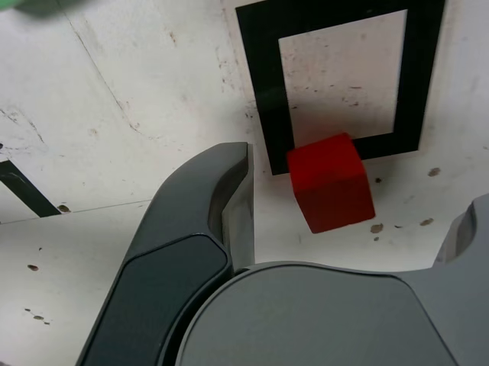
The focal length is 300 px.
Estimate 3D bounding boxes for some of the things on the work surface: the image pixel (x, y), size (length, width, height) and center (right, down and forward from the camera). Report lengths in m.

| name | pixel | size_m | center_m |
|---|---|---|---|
| red cube | [331, 188] | [0.039, 0.039, 0.041] | [0.052, -0.002, 0.186] |

